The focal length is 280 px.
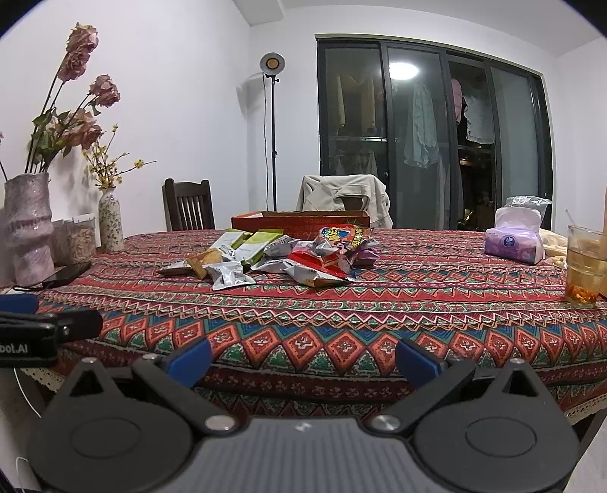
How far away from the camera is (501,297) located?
30.2 cm

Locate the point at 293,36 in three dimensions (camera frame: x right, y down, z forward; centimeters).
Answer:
(-9.9, -207.6, 180.2)

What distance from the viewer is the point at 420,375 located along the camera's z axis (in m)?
0.099

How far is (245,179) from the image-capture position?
6.979 ft

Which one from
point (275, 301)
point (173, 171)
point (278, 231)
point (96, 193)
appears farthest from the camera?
point (173, 171)

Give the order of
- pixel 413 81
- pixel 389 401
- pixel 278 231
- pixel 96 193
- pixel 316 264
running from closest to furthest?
pixel 389 401, pixel 316 264, pixel 278 231, pixel 96 193, pixel 413 81

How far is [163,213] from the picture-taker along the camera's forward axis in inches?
43.85

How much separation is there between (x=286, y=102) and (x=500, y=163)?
6.385 ft

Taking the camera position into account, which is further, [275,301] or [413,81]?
[413,81]

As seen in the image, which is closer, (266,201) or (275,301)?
(275,301)

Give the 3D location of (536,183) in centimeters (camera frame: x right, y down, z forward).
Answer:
(221.6, -86.9, 190.1)

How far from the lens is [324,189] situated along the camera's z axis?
1547mm

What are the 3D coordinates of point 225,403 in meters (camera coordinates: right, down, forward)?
(-0.071, 0.117, 0.229)

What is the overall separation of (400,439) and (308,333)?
195mm

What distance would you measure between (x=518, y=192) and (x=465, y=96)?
1.272 m

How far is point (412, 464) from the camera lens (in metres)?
0.042

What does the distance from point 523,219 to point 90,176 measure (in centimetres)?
120.1

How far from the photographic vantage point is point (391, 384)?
0.661 feet

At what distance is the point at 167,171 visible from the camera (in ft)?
3.646

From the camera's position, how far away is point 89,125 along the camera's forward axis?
1.268ft

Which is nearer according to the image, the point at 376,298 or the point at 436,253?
the point at 376,298

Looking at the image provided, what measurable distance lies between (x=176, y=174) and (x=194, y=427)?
1377 mm

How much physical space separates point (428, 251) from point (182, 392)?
60.0cm
